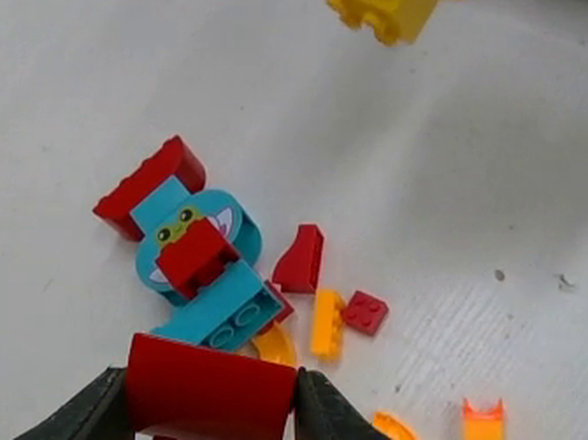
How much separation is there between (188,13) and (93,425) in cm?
39.3

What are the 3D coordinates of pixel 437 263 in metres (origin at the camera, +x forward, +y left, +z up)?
(0.335, -0.068, -0.022)

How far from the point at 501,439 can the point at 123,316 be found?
0.206 metres

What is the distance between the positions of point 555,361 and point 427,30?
0.195 meters

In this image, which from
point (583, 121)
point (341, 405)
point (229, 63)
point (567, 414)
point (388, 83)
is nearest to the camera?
point (341, 405)

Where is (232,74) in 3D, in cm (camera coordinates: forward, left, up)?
(42.5, 3.8, 8.6)

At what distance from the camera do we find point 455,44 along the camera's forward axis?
38.8 cm

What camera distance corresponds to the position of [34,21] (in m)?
0.503

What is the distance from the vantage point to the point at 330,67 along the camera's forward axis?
0.405m

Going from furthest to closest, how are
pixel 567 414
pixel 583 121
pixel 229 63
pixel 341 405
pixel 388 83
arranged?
pixel 229 63
pixel 388 83
pixel 583 121
pixel 567 414
pixel 341 405

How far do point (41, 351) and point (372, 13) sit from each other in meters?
0.259

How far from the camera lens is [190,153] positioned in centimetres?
38.5

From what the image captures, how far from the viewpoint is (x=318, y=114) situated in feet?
1.292

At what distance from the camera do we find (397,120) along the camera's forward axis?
37.7 cm

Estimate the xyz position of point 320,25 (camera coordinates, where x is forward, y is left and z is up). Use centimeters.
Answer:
(42.1, -1.4, 11.3)

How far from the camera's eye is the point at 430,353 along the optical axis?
0.316 meters

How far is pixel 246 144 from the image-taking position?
15.74 inches

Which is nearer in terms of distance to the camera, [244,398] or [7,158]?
[244,398]

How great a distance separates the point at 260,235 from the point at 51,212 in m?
0.144

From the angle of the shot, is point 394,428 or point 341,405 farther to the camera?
point 394,428

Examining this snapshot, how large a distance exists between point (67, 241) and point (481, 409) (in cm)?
25.5

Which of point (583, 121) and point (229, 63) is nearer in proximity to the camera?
point (583, 121)

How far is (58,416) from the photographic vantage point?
0.353 feet
